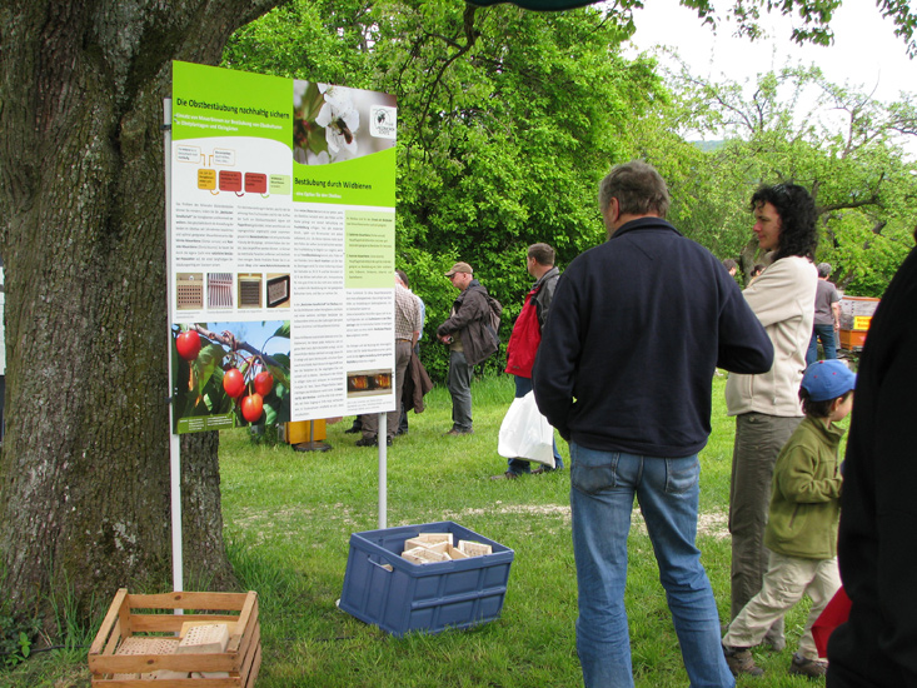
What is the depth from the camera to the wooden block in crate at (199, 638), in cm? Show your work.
Opposite edges: (179, 641), (228, 640)
True span parallel to the image plane: about 18.9 cm
Span in pixels = sqrt((228 - 179)^2 + (641 - 640)^2) = 49 px
Focal length: about 830 px
Distance = focal length * true span / span in pixels = 830 * 18.9 / 49 = 320.1 cm
